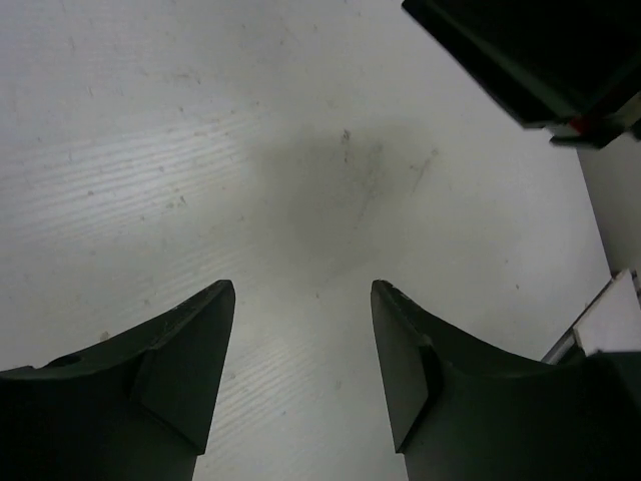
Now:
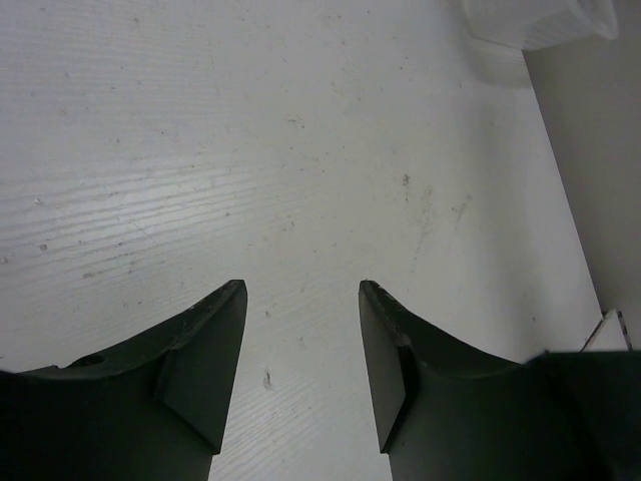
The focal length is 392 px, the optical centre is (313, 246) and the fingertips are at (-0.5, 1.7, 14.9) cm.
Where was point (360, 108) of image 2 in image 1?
[282, 54]
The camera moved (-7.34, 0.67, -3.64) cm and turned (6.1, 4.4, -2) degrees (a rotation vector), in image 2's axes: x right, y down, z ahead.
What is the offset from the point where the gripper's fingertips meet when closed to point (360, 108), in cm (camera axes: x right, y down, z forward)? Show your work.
In image 1: (282, 54)
Lens distortion: small
Without the rotation = (282, 54) rotated by (-6.1, -4.4, 2) degrees = (259, 101)
Shift in x = 259 - 360 = -101 px
Pixels from centre = 259 - 313 = -54 px
Depth = (focal length * move right - pixels from centre * move ahead) / shift = (392 * (-7.34) - (-54) * (-3.64)) / (-101) = (-2877.28 - 196.56) / (-101) = -3073.84 / (-101) = 30.4 cm
Right of the camera = (x - centre x) * depth / focal length = (360 - 313) * 30.4 / 392 = 3.6 cm
Down from the camera = (y - centre y) * depth / focal length = (108 - 246) * 30.4 / 392 = -10.7 cm
Offset = (right, down, depth) - fingertips = (3.6, -10.7, 30.4) - (-0.5, 1.7, 14.9) = (4.1, -12.4, 15.5) cm
Would closing now pinch that exact spot? no
